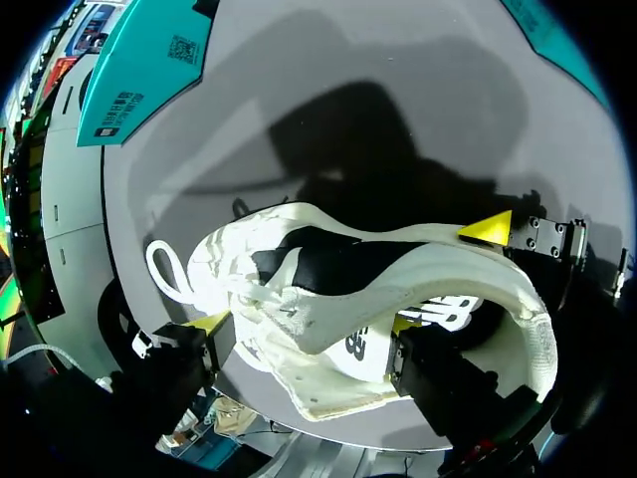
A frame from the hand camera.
(1) Along the viewing direction, how far away is point (368,93)? Give it in millimetres. Format: JSON
Solution: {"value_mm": 132}
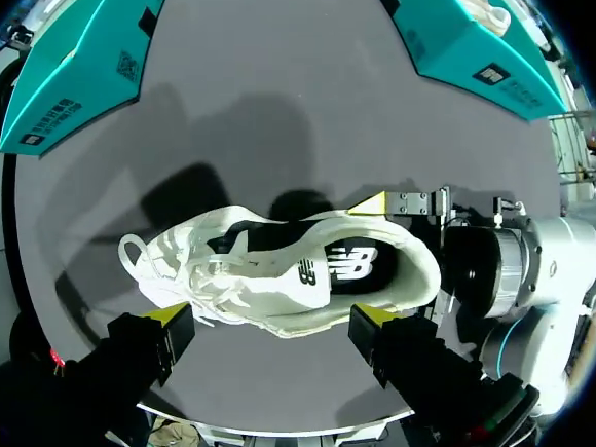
(2) Along the viewing direction, how far away is point (277,289)? Give it in millimetres. Format: JSON
Solution: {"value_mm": 160}
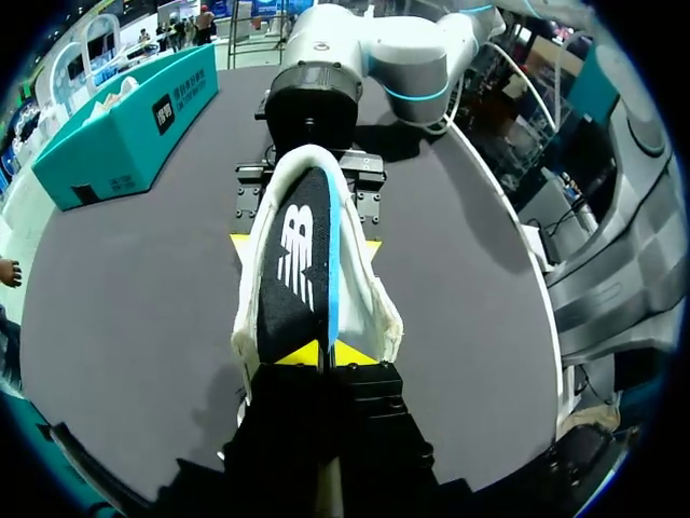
(3) Along the viewing direction, how far away is point (446,227)? Give it in millimetres. Format: JSON
Solution: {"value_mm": 283}
